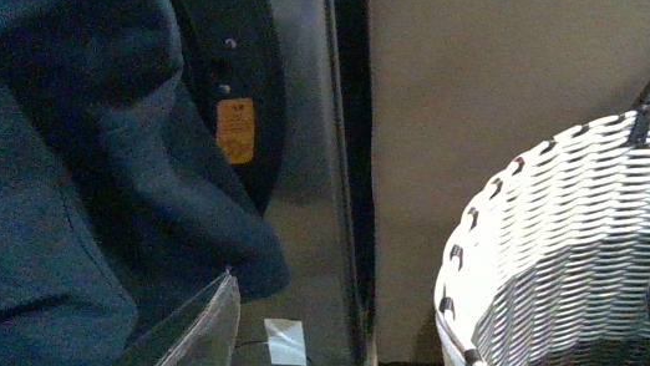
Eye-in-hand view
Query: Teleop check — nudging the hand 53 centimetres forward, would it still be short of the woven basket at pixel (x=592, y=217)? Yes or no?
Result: no
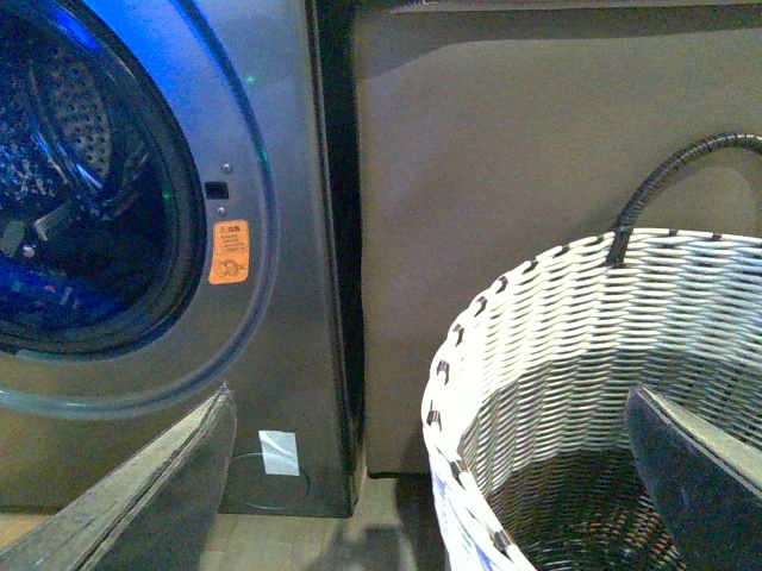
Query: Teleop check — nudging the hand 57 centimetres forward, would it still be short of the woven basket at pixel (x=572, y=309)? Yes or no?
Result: no
